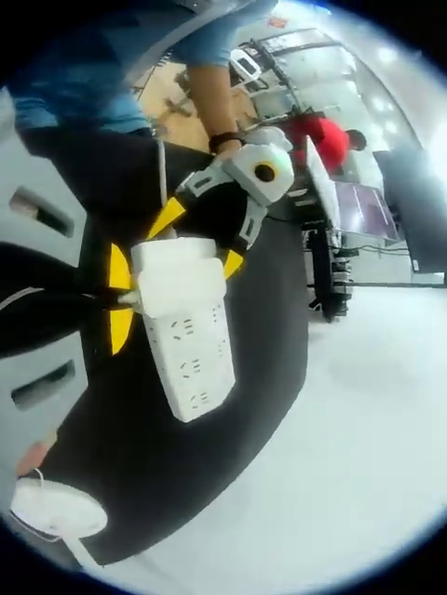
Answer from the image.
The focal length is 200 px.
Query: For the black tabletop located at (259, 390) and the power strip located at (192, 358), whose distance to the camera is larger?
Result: black tabletop
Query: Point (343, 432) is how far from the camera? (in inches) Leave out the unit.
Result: 16.1
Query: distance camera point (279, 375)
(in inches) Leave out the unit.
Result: 18.0
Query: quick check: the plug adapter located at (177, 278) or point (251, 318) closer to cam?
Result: plug adapter located at (177, 278)
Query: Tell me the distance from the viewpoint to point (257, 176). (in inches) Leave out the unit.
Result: 7.2
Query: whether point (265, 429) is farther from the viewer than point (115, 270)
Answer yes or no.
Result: yes
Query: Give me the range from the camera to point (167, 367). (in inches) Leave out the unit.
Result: 7.0
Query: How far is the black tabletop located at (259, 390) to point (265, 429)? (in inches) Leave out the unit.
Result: 6.1
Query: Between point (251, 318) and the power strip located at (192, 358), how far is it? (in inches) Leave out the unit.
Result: 6.7
